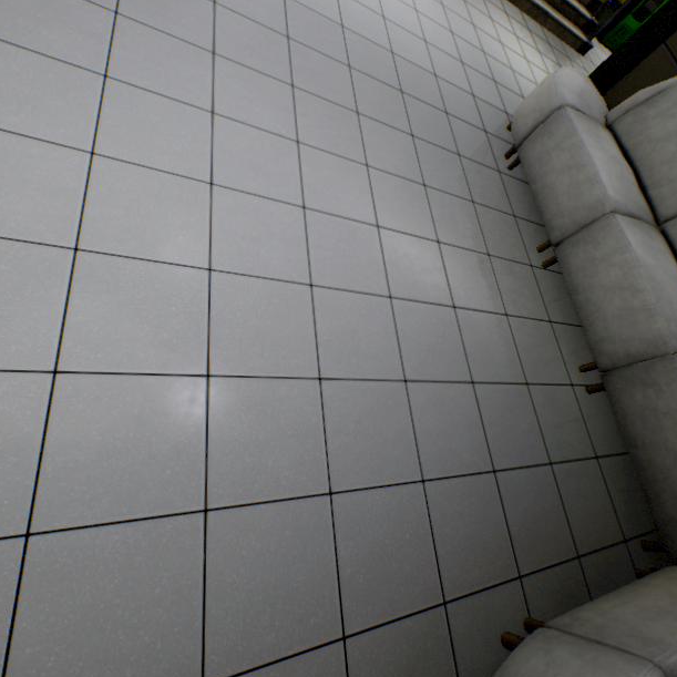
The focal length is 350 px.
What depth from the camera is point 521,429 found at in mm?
2171

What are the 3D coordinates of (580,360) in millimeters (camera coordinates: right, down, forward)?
(1854, 173, 2758)

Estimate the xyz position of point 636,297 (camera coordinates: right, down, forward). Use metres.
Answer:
(1.96, -0.27, 2.38)

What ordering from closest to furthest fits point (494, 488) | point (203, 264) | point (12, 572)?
point (12, 572) < point (203, 264) < point (494, 488)

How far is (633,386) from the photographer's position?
2.35 meters

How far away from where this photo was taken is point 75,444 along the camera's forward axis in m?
1.15

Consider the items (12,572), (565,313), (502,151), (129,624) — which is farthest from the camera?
(502,151)

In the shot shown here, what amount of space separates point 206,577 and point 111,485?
0.45 meters

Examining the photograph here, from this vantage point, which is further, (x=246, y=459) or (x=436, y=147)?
(x=436, y=147)

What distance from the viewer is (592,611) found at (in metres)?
1.58

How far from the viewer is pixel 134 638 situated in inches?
41.1

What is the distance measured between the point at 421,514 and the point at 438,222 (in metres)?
1.92

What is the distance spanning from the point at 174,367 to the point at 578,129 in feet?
11.2

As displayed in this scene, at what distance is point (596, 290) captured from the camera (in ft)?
8.49

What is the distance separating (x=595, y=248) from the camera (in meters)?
2.62

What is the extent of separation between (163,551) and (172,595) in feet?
0.45

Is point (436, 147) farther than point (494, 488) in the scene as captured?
Yes

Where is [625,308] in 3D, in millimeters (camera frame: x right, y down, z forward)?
(1927, -199, 2424)

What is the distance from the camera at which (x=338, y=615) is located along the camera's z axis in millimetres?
1326

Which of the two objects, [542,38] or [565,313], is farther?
[542,38]

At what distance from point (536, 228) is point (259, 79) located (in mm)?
2556

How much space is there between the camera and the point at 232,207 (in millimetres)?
1792

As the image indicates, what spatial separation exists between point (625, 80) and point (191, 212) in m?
4.14
